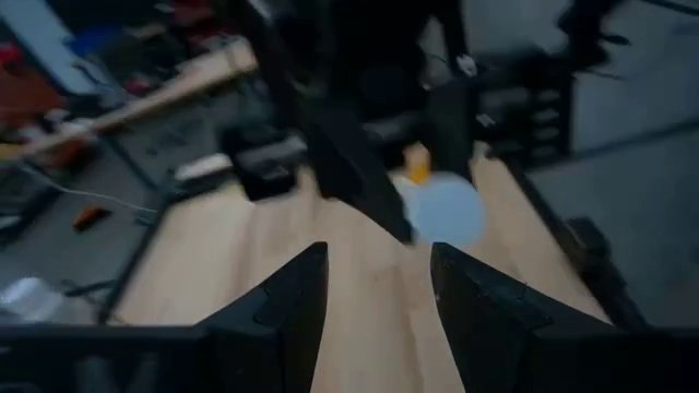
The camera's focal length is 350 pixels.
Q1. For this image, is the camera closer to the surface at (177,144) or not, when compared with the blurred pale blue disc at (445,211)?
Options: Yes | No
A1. No

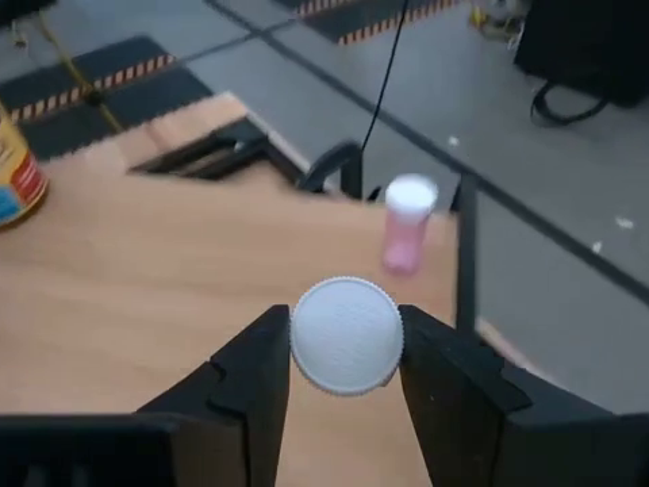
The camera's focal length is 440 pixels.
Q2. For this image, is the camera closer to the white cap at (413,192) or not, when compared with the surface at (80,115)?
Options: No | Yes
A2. Yes

